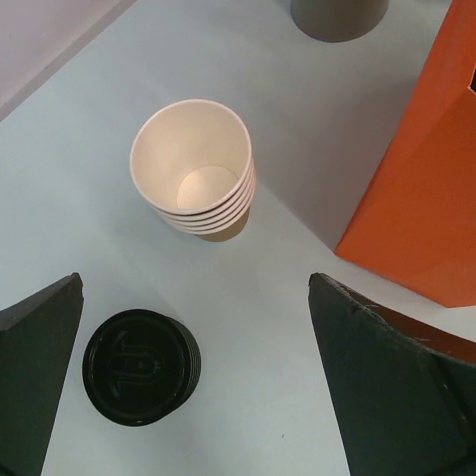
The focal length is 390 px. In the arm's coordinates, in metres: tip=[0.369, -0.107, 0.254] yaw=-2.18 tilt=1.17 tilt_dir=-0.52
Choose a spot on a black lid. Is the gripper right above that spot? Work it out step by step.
Black lid: at (140, 370)
Spot straight below the gripper: (250, 324)
Offset right in the picture ≈ -0.086 m
Offset up in the picture ≈ -0.039 m
Picture right, in the arm's axes = (cos(yaw), sin(yaw)) = (cos(-2.18), sin(-2.18)) = (-0.572, -0.820)
Picture up, in the arm's axes = (-sin(yaw), cos(yaw)) = (0.820, -0.572)
Move = offset right × picture right + offset up × picture up = -0.086 × (-0.572, -0.820) + (-0.039) × (0.820, -0.572) = (0.017, 0.093) m
New position = tip + move = (0.369, -0.107) + (0.017, 0.093) = (0.386, -0.014) m
Distance to move = √(0.017² + 0.093²) = 0.095 m
Lined up (within 0.02 m)? 0.095 ≥ 0.02, so no
